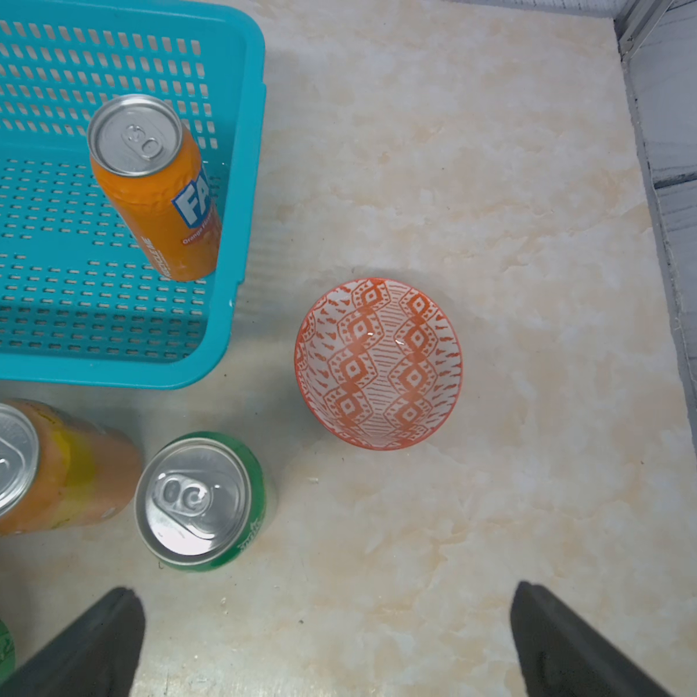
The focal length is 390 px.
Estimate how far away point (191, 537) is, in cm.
18.1
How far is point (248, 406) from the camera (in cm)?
30.8
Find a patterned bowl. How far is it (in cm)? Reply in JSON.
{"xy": [377, 349], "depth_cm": 31.1}
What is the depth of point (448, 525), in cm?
29.4
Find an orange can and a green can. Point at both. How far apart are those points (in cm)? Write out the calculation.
Orange can: pixel (148, 170), depth ≈ 22.3 cm
Green can: pixel (203, 492), depth ≈ 18.5 cm
Difference across the image ≈ 16.6 cm
Depth difference = 22.3 - 18.5 = 3.8 cm
Distance = √(difference across the image² + depth difference²) = √(16.6² + 3.8²) = 17.0 cm
